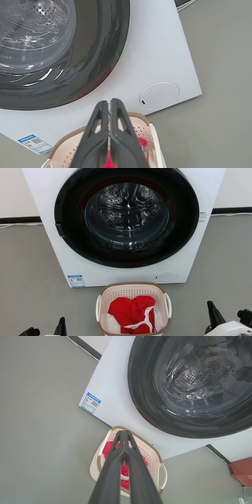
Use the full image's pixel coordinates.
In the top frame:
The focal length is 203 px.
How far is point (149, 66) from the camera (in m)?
0.512
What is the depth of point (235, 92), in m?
0.549
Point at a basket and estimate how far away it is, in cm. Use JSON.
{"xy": [60, 158], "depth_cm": 56.6}
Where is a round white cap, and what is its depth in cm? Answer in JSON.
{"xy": [159, 95], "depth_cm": 58.5}
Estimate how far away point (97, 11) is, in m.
0.370
